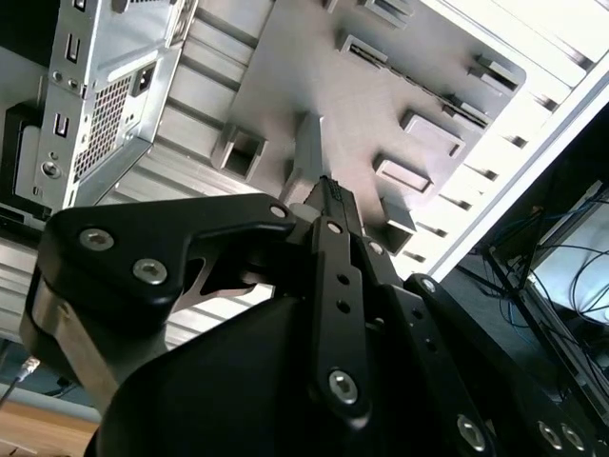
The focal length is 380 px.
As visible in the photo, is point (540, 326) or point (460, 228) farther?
point (540, 326)

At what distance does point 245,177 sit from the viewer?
13.10 inches

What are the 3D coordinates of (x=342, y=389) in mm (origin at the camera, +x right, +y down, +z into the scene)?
(7, 28, 65)

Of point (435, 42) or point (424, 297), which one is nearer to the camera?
point (424, 297)

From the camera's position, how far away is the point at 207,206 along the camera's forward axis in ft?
0.34

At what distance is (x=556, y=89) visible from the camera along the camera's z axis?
0.33 meters

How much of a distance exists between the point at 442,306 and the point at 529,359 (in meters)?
2.07

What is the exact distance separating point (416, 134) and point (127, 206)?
0.30 metres

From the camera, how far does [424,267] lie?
44.4 cm

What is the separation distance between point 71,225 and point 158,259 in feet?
0.06

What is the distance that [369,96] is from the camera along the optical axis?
33.0 centimetres

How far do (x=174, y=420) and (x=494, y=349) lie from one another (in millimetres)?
83

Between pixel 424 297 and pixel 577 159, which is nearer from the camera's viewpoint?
pixel 424 297

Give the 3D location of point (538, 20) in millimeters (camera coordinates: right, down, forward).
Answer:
(190, -166, 302)

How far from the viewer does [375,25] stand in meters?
0.30

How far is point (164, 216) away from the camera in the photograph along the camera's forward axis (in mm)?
92

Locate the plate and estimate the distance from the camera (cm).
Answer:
[314, 87], 32.6 cm

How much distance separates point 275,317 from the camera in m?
0.08
